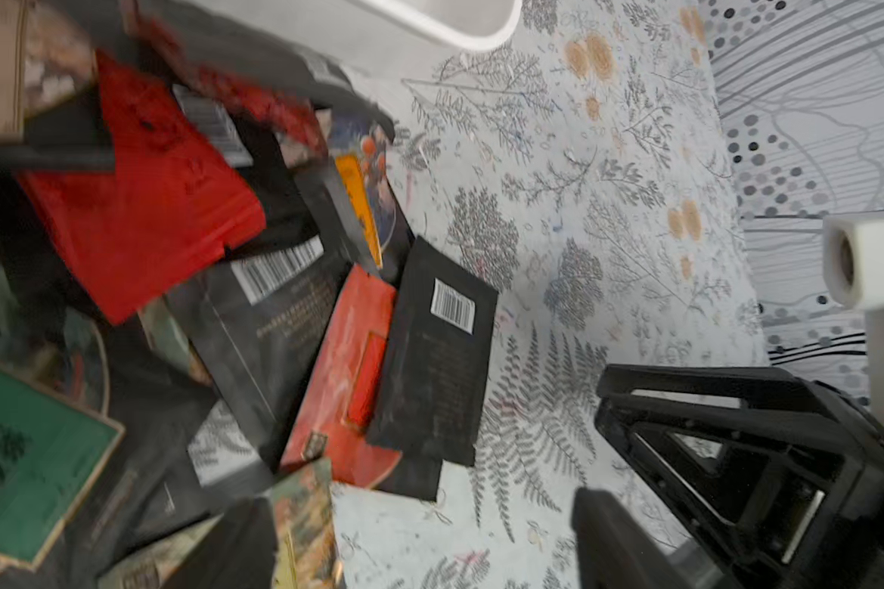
### Which half of the picture (right or left) would you mask so that the barcode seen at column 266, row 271 stays visible?
1) right
2) left
1

### Turned upside down by a half turn, would the image show the barcode in its right half?
1) yes
2) no
1

